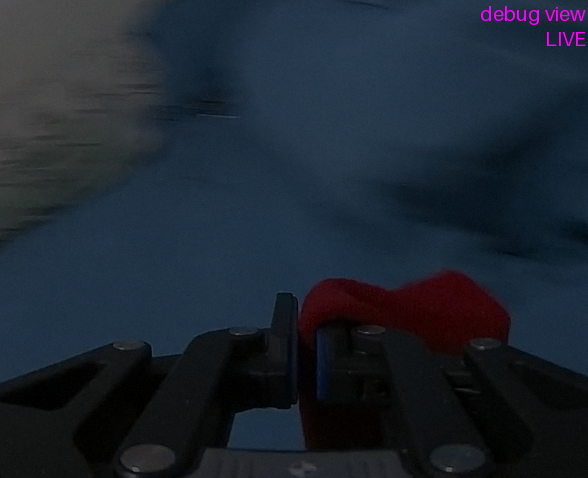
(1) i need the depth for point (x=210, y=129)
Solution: About 1033 mm.
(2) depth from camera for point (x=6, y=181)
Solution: Looks like 1013 mm.
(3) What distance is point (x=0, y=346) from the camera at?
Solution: Around 530 mm.
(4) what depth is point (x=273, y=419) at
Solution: Approximately 272 mm.
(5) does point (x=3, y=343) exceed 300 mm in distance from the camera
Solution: Yes.
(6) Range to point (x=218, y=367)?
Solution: Approximately 88 mm.
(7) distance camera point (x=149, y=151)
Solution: Roughly 1046 mm from the viewpoint.
